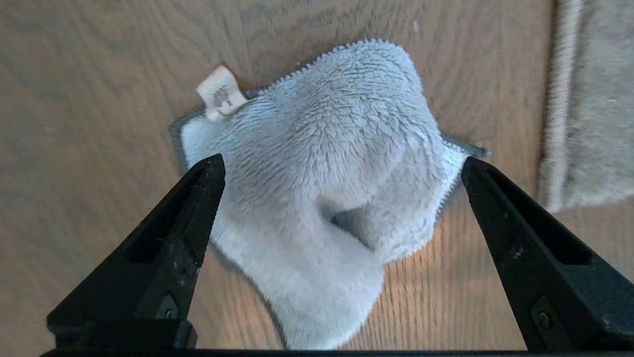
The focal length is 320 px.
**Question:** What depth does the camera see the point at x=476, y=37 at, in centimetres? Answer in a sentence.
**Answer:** The range from the camera to the point at x=476, y=37 is 15.6 cm.

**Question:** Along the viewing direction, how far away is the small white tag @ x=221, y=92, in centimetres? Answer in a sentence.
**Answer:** The small white tag @ x=221, y=92 lies at roughly 15.6 cm from the camera.

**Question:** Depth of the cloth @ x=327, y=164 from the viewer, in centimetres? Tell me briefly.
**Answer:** The cloth @ x=327, y=164 sits 13.7 cm from the camera.

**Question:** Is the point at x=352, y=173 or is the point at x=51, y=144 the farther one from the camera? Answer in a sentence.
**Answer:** Between the point at x=352, y=173 and the point at x=51, y=144, the object deeper in the scene is the point at x=51, y=144.

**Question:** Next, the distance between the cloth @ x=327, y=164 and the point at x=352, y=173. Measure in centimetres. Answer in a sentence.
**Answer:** Taking depth into account, the cloth @ x=327, y=164 and the point at x=352, y=173 are 1.2 cm apart.

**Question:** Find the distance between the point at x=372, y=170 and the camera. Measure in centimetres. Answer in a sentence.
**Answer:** The distance between the camera and the point at x=372, y=170 comes out to 13.2 cm.

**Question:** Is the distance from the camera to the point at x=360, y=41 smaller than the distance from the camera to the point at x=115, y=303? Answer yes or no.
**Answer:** No

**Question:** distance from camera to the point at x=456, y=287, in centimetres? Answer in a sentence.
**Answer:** The z-distance from the camera to the point at x=456, y=287 is 22.7 cm.

